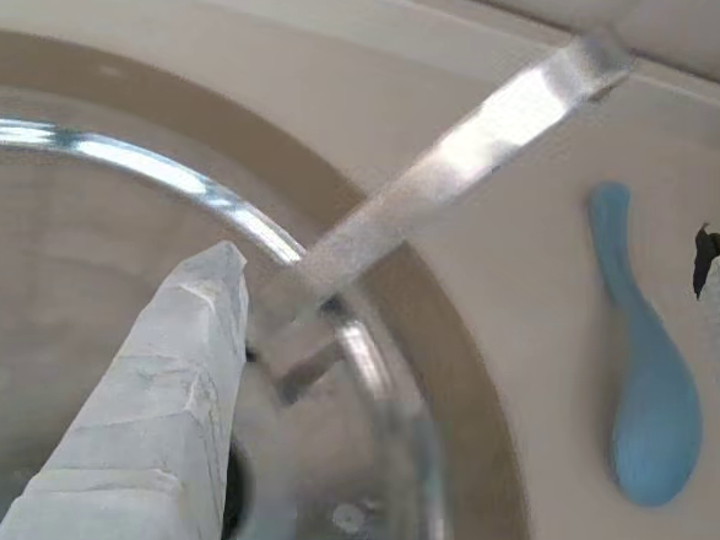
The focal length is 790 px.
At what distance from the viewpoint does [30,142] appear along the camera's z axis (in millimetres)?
257

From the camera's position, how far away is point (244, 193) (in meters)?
0.28

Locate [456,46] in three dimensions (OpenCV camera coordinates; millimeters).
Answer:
(44, -100, 353)

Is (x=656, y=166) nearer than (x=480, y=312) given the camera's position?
No

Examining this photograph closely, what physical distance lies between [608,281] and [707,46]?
0.511 ft

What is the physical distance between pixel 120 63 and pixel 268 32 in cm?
6.6

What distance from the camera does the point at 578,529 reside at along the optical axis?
0.28 meters

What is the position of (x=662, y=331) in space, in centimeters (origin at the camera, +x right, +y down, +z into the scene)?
(13.2, 2.7, 33.5)

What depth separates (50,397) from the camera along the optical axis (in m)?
0.22

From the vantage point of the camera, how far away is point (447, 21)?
1.121 feet

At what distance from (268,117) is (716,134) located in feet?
0.85

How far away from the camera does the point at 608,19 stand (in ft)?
1.26

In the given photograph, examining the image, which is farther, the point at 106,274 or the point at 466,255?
the point at 466,255

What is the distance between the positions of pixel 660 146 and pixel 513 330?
16.3cm

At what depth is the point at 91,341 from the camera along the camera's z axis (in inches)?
9.26

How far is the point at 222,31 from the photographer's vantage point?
1.038ft

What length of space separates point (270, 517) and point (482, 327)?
0.11m

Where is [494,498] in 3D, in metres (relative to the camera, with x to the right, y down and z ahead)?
(0.047, 0.079, 0.269)

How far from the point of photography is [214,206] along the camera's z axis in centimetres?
27.3

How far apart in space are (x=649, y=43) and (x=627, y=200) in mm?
91
